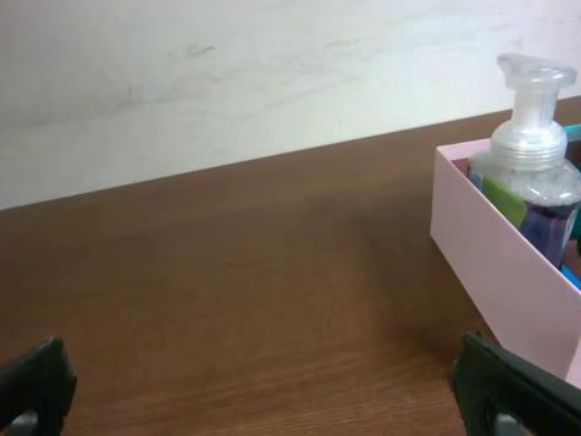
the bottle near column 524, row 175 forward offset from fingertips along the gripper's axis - 18 cm
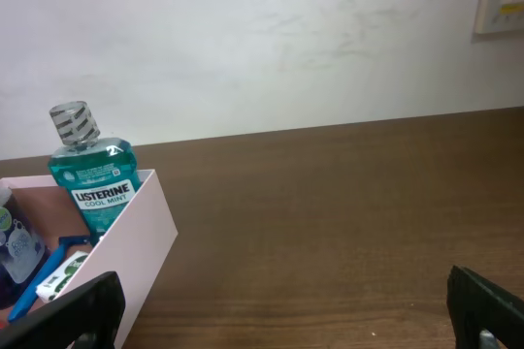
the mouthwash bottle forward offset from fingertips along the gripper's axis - 20 cm
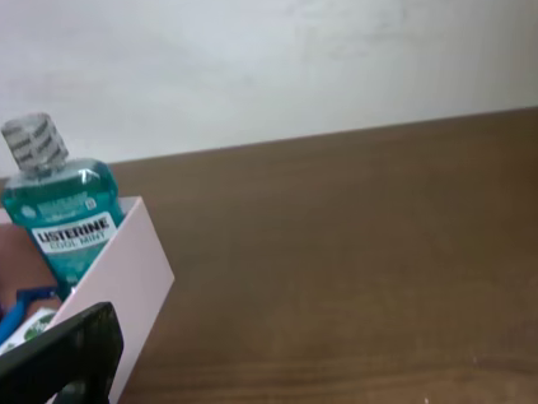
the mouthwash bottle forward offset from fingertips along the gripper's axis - 20 cm
